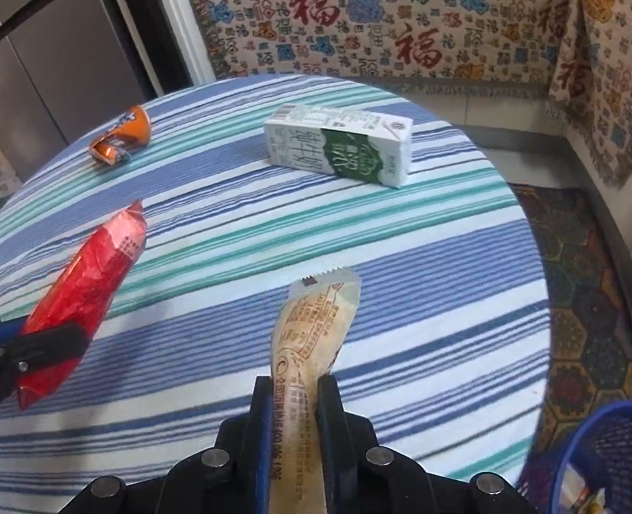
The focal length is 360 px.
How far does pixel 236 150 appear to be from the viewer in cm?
35.4

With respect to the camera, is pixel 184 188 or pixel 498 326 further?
pixel 184 188

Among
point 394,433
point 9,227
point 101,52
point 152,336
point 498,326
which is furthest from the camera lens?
point 101,52

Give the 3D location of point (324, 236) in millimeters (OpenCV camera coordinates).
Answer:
(6, -14, 257)

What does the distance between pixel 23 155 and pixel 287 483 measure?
62.68 inches

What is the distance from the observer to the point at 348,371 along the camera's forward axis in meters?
0.191

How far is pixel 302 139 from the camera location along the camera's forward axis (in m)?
0.280

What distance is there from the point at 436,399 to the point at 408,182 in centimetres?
17.6

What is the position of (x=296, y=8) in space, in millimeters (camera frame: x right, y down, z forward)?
(-33, -596, 707)

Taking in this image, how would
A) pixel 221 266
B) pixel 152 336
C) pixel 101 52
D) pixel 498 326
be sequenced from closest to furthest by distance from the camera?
pixel 498 326, pixel 152 336, pixel 221 266, pixel 101 52

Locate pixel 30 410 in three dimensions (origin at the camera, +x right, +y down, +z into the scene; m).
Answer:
(-0.217, 0.111, 0.190)

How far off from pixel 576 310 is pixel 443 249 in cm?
64.4

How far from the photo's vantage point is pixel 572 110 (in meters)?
0.703

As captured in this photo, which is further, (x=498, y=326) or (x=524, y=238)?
(x=524, y=238)

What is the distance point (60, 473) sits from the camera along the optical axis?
0.521ft

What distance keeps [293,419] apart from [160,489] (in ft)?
0.166

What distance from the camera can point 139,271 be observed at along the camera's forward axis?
0.859ft

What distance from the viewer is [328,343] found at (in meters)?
0.123

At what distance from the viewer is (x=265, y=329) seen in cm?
21.5

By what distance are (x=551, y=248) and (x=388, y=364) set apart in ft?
2.559

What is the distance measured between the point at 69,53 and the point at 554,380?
1.443m

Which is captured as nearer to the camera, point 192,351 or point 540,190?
point 192,351

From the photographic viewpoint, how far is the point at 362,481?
0.230 feet
